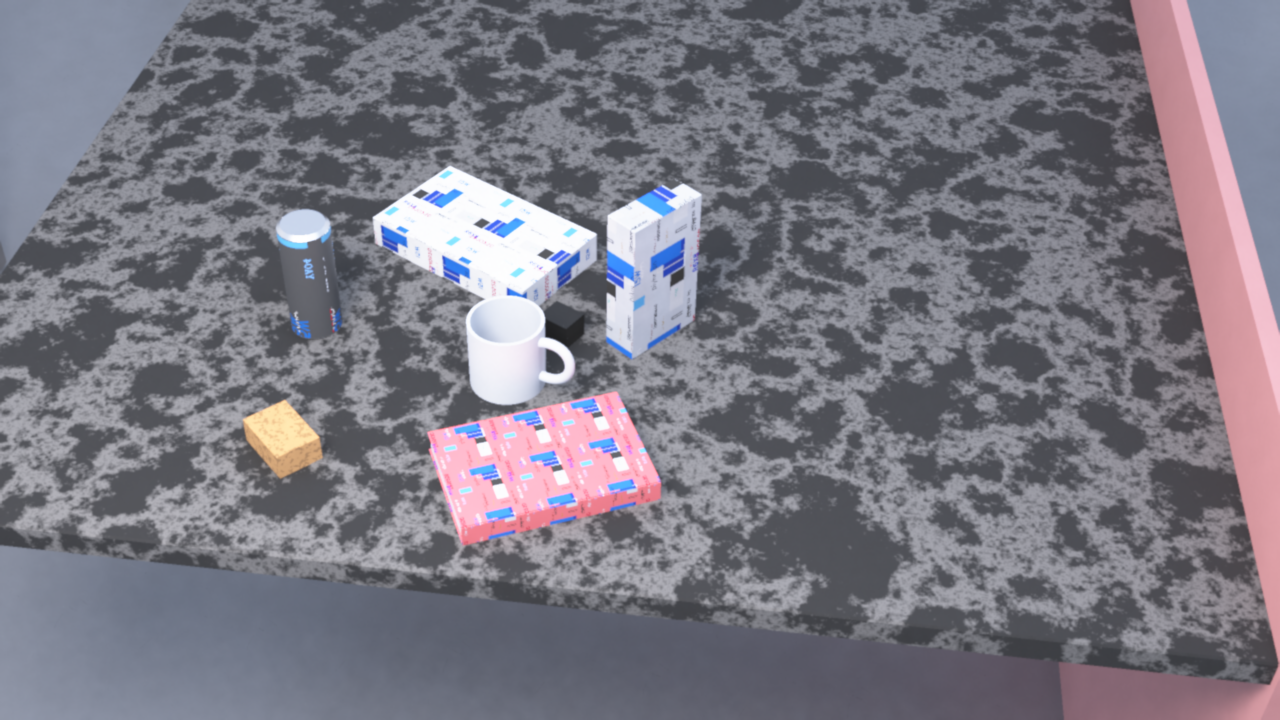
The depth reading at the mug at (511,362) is one hundred fifty-six centimetres.
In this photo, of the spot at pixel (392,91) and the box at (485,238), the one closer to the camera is the box at (485,238).
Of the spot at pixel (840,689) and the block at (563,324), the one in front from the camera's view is the block at (563,324).
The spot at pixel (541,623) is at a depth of two hundred thirty-four centimetres.
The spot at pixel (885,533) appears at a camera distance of one hundred forty-eight centimetres.
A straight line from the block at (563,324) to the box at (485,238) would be sixteen centimetres long.
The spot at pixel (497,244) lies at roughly one hundred seventy-three centimetres from the camera.
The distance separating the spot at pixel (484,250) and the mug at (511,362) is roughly twenty-one centimetres.
